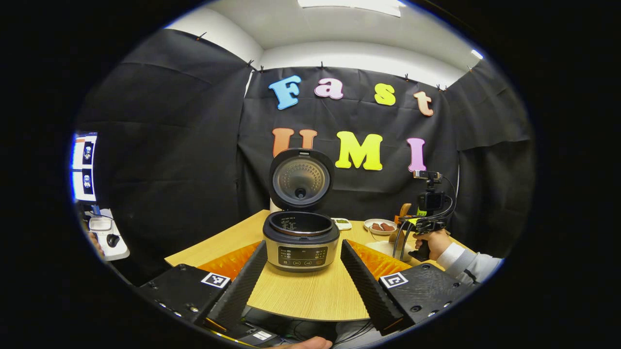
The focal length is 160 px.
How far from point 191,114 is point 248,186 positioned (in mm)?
682

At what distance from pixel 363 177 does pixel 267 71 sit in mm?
1253

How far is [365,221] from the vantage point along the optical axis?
31.84 inches

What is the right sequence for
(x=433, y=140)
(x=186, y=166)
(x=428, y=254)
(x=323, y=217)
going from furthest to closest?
(x=433, y=140), (x=186, y=166), (x=323, y=217), (x=428, y=254)

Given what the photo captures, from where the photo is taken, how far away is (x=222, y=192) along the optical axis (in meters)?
0.906

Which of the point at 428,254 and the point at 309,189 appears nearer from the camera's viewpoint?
the point at 428,254

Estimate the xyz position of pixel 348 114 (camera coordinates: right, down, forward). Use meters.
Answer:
(0.278, -0.503, 1.005)

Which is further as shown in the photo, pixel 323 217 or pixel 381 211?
pixel 381 211

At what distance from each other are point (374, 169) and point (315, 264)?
2.814 ft

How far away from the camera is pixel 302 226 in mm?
529

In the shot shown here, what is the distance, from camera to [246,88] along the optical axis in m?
0.974

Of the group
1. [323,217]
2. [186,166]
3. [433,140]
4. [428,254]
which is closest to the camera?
[428,254]

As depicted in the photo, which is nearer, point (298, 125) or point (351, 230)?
point (351, 230)

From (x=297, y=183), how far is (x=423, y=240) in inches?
17.26

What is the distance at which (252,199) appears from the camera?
3.425 feet

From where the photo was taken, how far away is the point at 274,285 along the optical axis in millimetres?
287

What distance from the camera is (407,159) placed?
0.951m

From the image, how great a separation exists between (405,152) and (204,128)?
1.345 m

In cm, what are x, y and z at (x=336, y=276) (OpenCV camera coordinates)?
(7.5, 31.9, 34.4)

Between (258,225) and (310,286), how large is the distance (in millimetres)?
453

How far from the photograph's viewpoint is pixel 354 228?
0.761 m

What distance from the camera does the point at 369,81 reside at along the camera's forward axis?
37.17 inches

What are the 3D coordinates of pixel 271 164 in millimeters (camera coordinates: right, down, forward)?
(-120, -45, 482)
